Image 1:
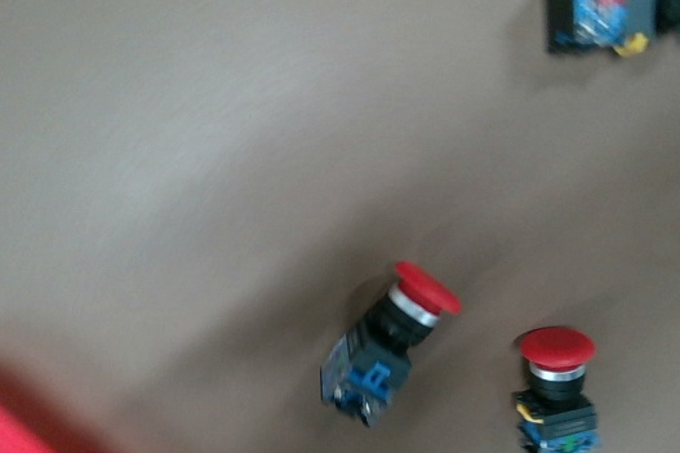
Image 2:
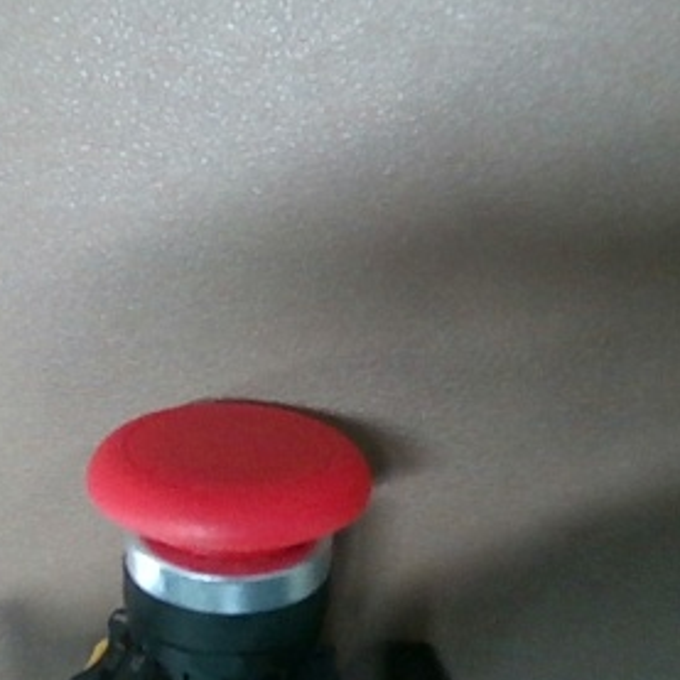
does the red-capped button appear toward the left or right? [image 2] left
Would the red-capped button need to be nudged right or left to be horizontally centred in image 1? left
